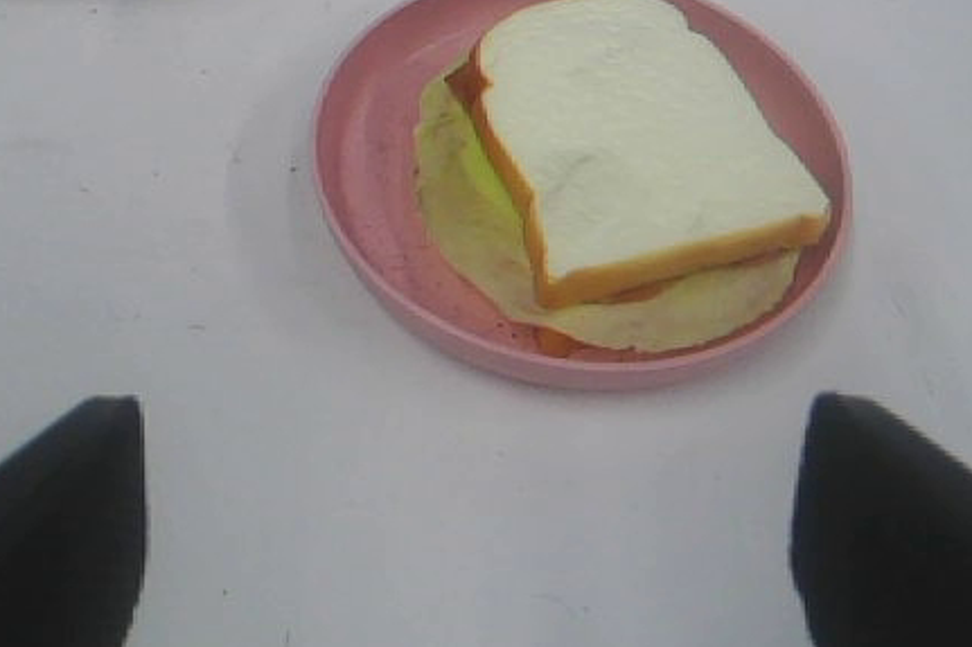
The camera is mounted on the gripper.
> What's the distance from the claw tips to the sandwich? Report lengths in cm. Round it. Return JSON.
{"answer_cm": 30}
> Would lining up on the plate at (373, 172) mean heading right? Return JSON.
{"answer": false}
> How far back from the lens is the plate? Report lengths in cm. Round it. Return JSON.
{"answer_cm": 45}
